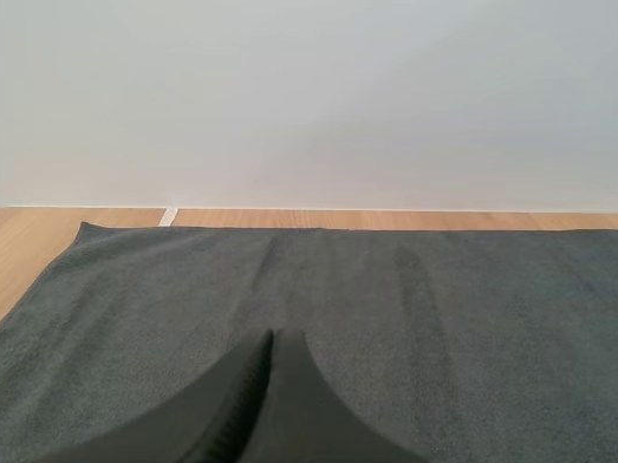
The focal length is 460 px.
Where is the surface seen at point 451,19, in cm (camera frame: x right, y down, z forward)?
(12.4, -18.4, 39.3)

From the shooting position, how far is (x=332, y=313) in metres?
0.335

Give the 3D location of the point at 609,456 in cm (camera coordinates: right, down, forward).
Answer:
(16.4, 12.3, 24.3)

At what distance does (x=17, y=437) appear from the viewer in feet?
0.833

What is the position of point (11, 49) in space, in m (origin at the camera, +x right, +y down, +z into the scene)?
(-0.262, -0.161, 0.411)

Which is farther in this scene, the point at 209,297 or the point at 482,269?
the point at 482,269

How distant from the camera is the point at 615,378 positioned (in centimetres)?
29.0

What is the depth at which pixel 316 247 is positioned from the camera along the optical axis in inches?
16.67

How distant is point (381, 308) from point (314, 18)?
0.252 m

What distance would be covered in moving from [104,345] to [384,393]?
0.188 m

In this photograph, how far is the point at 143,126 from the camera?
0.450 m

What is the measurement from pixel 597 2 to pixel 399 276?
0.291 meters

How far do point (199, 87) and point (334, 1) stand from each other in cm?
14.4

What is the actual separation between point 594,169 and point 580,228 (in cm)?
6.5

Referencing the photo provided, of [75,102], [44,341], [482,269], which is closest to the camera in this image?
[44,341]

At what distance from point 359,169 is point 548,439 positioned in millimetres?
296

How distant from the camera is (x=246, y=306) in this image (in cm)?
34.7

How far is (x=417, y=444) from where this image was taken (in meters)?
0.248

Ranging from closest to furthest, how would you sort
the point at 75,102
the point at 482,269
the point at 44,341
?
the point at 44,341
the point at 482,269
the point at 75,102

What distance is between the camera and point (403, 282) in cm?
38.1

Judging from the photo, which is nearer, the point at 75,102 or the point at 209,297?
the point at 209,297

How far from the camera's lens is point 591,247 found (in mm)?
426
